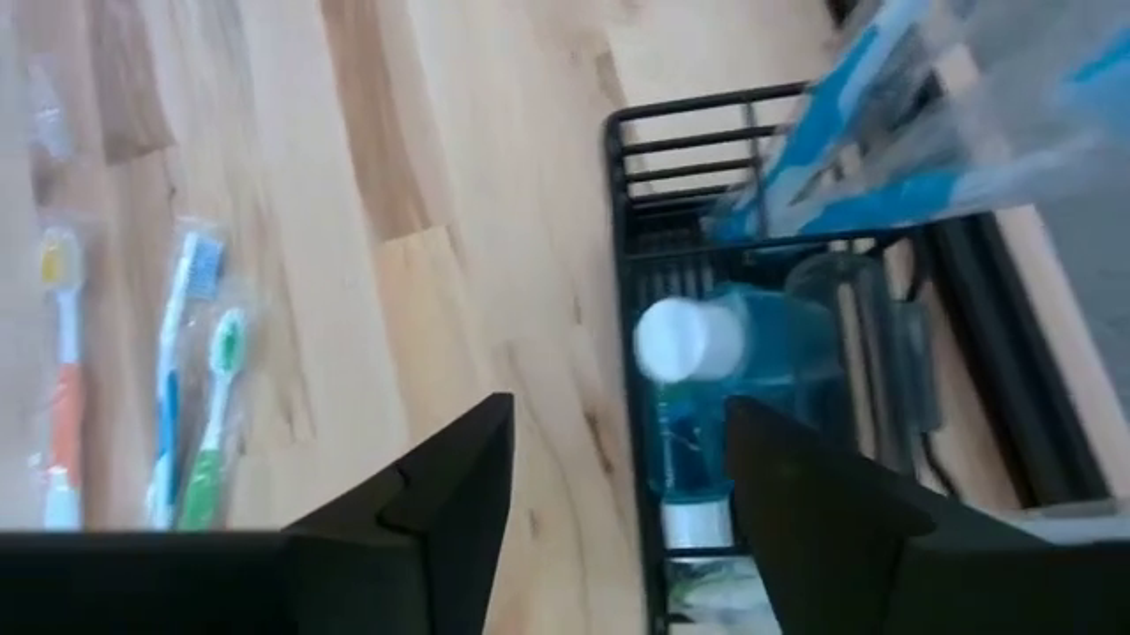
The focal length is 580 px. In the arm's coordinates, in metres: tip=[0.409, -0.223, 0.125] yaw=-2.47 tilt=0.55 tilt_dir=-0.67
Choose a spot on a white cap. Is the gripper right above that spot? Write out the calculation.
White cap: at (693, 336)
Going straight down, the gripper lands at: (634, 417)
Offset right in the picture ≈ 0.018 m
Offset up in the picture ≈ 0.021 m
Picture right, in the arm's axes = (cos(yaw), sin(yaw)) = (cos(-2.47), sin(-2.47)) = (-0.783, -0.622)
Picture up, in the arm's axes = (-sin(yaw), cos(yaw)) = (0.622, -0.783)
Move = offset right × picture right + offset up × picture up = 0.018 × (-0.783, -0.622) + 0.021 × (0.622, -0.783) = (-0.001, -0.028) m
Target = tip + move = (0.409, -0.223) + (-0.001, -0.028) = (0.408, -0.251) m
Length of the move = √((-0.001)² + (-0.028)²) = 0.028 m
Lined up (within 0.02 m)? 0.028 ≥ 0.02, so no
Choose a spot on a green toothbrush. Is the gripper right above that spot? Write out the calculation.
Green toothbrush: at (230, 337)
Going straight down, the gripper lands at: (634, 417)
Offset right in the picture ≈ -0.182 m
Offset up in the picture ≈ 0.035 m
Picture right, in the arm's axes = (cos(yaw), sin(yaw)) = (cos(-2.47), sin(-2.47)) = (-0.783, -0.622)
Picture up, in the arm's axes = (-sin(yaw), cos(yaw)) = (0.622, -0.783)
Move = offset right × picture right + offset up × picture up = -0.182 × (-0.783, -0.622) + 0.035 × (0.622, -0.783) = (0.164, 0.086) m
Target = tip + move = (0.409, -0.223) + (0.164, 0.086) = (0.573, -0.137) m
Length of the move = √(0.164² + 0.086²) = 0.185 m
Lined up (within 0.02 m)? 0.185 ≥ 0.02, so no
